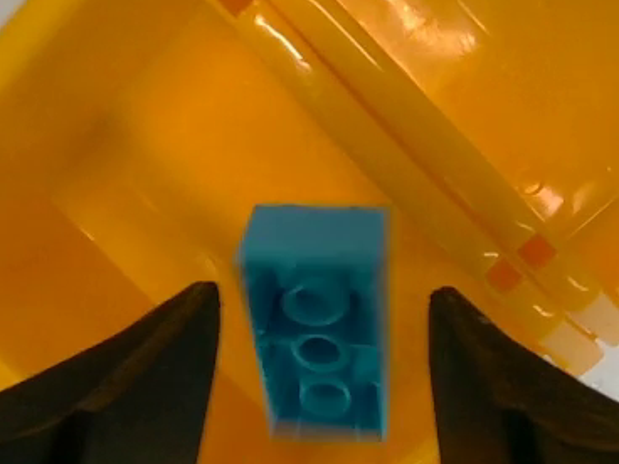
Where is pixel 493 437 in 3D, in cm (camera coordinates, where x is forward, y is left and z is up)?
(8.4, -2.4, -2.7)

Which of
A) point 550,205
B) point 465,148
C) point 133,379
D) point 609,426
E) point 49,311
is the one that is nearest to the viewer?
point 609,426

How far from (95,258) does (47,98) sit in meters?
0.071

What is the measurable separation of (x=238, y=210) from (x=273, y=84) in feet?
0.149

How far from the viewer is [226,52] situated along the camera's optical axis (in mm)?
221

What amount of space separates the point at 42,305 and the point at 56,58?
0.075 m

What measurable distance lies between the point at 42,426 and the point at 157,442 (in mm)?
36

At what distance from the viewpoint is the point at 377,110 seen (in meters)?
0.146

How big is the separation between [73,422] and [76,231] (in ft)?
0.576

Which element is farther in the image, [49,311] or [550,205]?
[550,205]

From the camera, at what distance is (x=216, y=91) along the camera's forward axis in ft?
0.738

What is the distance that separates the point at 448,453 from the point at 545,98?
0.136 metres

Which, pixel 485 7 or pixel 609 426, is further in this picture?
pixel 485 7

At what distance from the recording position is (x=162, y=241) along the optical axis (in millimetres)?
239

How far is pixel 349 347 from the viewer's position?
14.8 centimetres

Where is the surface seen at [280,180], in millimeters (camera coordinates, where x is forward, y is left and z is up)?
(229, 10, 18)

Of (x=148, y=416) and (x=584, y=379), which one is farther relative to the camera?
(x=584, y=379)

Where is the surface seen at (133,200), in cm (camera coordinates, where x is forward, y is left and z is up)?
(23.7, 6.2, 1.1)

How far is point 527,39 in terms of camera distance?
0.210 m

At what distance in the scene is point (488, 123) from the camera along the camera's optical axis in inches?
8.53

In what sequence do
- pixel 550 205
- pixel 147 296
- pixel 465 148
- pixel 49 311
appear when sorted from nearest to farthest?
1. pixel 465 148
2. pixel 49 311
3. pixel 550 205
4. pixel 147 296

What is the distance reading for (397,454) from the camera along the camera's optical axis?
0.203 m

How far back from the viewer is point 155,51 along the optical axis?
0.717 feet
